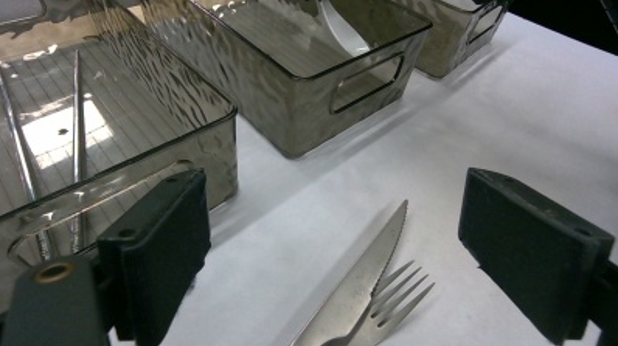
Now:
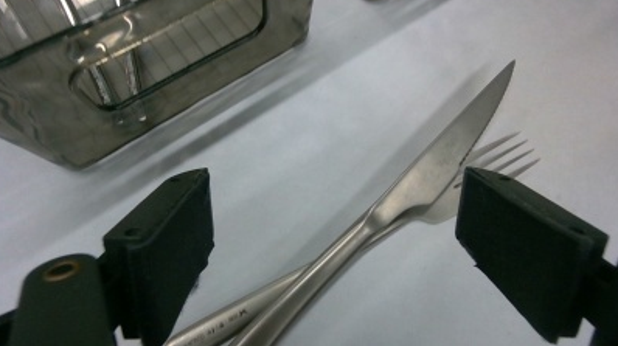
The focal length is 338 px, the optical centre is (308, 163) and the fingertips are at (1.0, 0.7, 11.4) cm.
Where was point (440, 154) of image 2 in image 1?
[351, 287]
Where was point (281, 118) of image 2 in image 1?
[212, 264]
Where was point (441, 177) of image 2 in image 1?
[354, 308]
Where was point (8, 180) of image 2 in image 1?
out of view
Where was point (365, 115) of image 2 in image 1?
[289, 255]
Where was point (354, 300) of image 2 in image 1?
out of view
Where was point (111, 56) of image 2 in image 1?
[55, 223]
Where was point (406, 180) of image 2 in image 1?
[321, 315]
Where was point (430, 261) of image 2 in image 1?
out of view
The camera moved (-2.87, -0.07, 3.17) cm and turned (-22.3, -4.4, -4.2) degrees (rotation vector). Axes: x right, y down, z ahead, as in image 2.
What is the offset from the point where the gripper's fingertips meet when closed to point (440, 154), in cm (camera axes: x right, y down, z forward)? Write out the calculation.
In image 1: (351, 287)
Lens distortion: small
With the camera's turn undone = (351, 287) rotated by (22.3, 4.4, 4.2) degrees = (370, 154)
Disparity in x = 370 - 440 = -70 px
Pixels from centre = 370 - 308 = 62 px
Depth = (focal length * move right - pixels from centre * move ahead) / disparity = (338 * (-2.87) - 62 * 3.17) / (-70) = (-970.06 - 196.54) / (-70) = -1166.6 / (-70) = 16.7 cm
Right of the camera = (x - centre x) * depth / focal length = (440 - 308) * 16.7 / 338 = 6.5 cm
Down from the camera = (y - centre y) * depth / focal length = (154 - 163) * 16.7 / 338 = -0.4 cm
Offset = (right, down, depth) - fingertips = (6.5, -0.4, 16.7) - (1.0, 0.7, 11.4) = (5.5, -1.1, 5.3) cm
Would closing now pinch that exact spot? no
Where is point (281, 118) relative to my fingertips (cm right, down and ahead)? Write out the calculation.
In image 1: (212, 264)
Lens distortion: small
With the camera's turn undone = (212, 264) rotated by (22.3, 4.4, 4.2) degrees = (240, 123)
Disparity in x = 240 - 281 = -41 px
Pixels from centre = 240 - 308 = -68 px
Depth = (focal length * move right - pixels from centre * move ahead) / disparity = (338 * (-2.87) - (-68) * 3.17) / (-41) = (-970.06 - (-215.56)) / (-41) = -754.5 / (-41) = 18.4 cm
Right of the camera = (x - centre x) * depth / focal length = (281 - 308) * 18.4 / 338 = -1.5 cm
Down from the camera = (y - centre y) * depth / focal length = (118 - 163) * 18.4 / 338 = -2.4 cm
Offset = (right, down, depth) - fingertips = (-1.5, -2.4, 18.4) - (1.0, 0.7, 11.4) = (-2.5, -3.1, 7.0) cm
Would closing now pinch that exact spot? no
